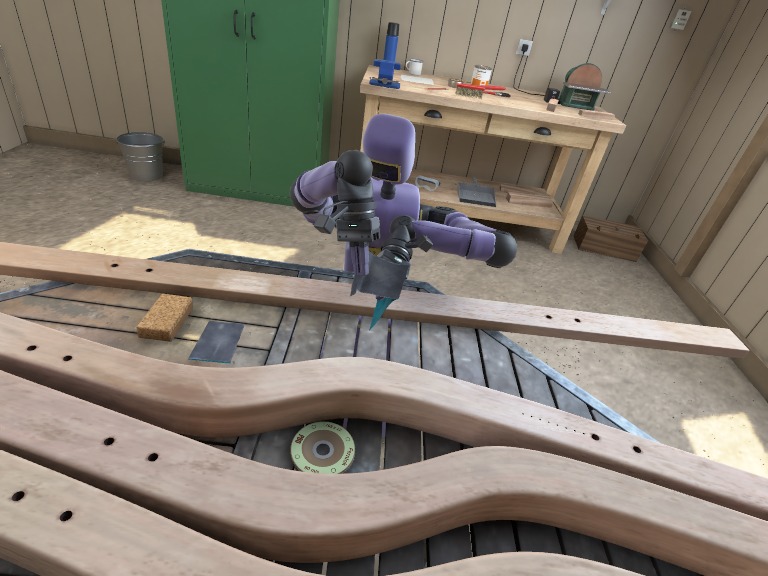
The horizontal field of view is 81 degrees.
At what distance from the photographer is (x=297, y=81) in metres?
2.614

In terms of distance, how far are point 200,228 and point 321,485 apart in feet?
7.893

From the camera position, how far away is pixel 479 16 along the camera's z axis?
9.115ft

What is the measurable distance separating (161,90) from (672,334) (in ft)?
11.040

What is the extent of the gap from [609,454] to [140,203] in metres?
2.946

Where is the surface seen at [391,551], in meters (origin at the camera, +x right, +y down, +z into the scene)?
(0.010, 0.356, 0.606)

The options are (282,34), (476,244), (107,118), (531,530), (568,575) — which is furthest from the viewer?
(107,118)

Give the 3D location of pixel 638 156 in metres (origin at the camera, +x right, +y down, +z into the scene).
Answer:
(1.828, -0.944, 3.225)

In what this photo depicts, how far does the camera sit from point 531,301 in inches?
99.93

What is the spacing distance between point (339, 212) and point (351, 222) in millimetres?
46

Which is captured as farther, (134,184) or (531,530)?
(134,184)

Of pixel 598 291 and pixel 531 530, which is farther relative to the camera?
pixel 598 291

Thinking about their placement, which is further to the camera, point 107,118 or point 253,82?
point 107,118

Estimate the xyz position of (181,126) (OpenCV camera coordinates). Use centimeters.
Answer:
(-125.9, -100.4, 279.2)

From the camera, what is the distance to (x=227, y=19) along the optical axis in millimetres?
2449

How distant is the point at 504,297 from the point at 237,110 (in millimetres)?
1941

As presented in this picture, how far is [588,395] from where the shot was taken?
0.901 meters

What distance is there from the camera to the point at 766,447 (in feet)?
6.162

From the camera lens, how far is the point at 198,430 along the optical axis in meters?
0.694

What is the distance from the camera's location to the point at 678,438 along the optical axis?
72.92 inches

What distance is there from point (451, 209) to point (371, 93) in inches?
60.85

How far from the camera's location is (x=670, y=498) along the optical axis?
64.6 cm

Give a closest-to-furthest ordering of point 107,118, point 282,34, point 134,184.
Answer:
point 282,34 < point 134,184 < point 107,118
